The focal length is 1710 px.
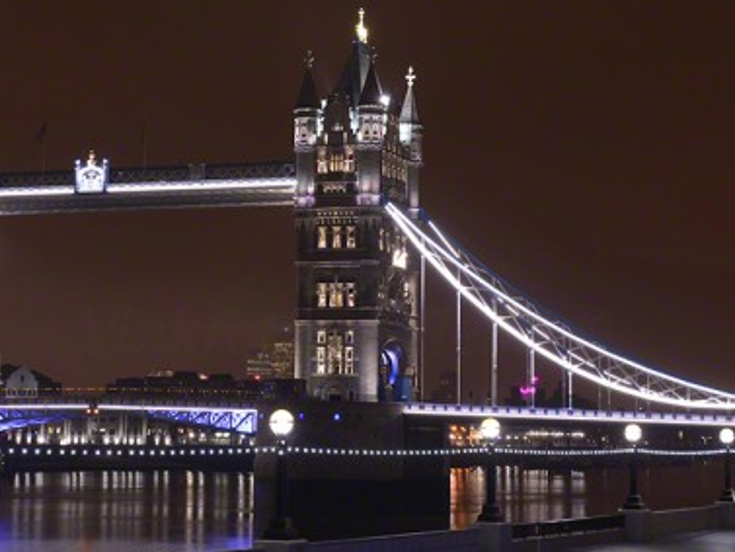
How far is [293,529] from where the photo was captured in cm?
3688

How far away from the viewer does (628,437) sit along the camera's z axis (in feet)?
178

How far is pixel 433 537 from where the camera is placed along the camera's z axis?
140ft

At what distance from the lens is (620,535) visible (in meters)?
53.7

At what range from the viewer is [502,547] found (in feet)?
144

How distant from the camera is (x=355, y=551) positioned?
38641mm

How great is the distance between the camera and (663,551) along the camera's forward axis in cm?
4884

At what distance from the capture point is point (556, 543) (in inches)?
1903
